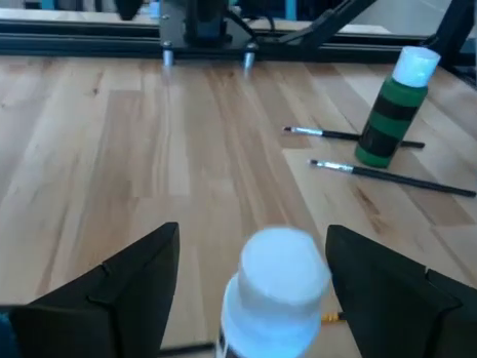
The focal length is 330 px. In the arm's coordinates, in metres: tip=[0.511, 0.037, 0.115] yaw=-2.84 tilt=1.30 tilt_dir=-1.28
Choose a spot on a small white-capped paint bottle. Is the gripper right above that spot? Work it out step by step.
Small white-capped paint bottle: at (278, 285)
Where the gripper would land: (255, 245)
Offset right in the image ≈ 0.004 m
Offset up in the image ≈ -0.019 m
Image right, in the arm's axes = (cos(yaw), sin(yaw)) = (cos(-2.84), sin(-2.84)) = (-0.955, -0.297)
Image up, in the arm's axes = (-sin(yaw), cos(yaw)) = (0.297, -0.955)
Move = offset right × image right + offset up × image up = 0.004 × (-0.955, -0.297) + (-0.019) × (0.297, -0.955) = (-0.009, 0.017) m
Goal = tip + move = (0.511, 0.037) + (-0.009, 0.017) = (0.502, 0.054) m
Distance to move = √((-0.009)² + 0.017²) = 0.019 m
Lined up (within 0.02 m)? 0.019 < 0.02, so yes
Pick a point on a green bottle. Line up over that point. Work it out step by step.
Green bottle: at (403, 91)
Where the gripper would land: (255, 245)
Offset right in the image ≈ 0.128 m
Offset up in the image ≈ 0.171 m
Image right, in the arm's axes = (cos(yaw), sin(yaw)) = (cos(-2.84), sin(-2.84)) = (-0.955, -0.297)
Image up, in the arm's axes = (-sin(yaw), cos(yaw)) = (0.297, -0.955)
Move = offset right × image right + offset up × image up = 0.128 × (-0.955, -0.297) + 0.171 × (0.297, -0.955) = (-0.071, -0.201) m
Goal = tip + move = (0.511, 0.037) + (-0.071, -0.201) = (0.440, -0.164) m
Distance to move = √((-0.071)² + (-0.201)²) = 0.213 m
Already lined up (within 0.02 m)? 0.213 ≥ 0.02, so no
